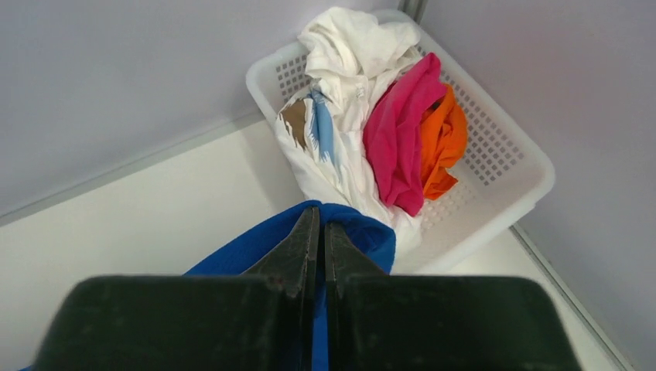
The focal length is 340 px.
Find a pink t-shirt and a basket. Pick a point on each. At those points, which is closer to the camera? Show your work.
Pink t-shirt: at (392, 139), depth ≈ 37.5 cm
Basket: at (502, 171), depth ≈ 44.4 cm
Depths: 37.5 < 44.4
Answer: pink t-shirt
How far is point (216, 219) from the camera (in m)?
0.464
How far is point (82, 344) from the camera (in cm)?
3.0
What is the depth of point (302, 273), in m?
0.082
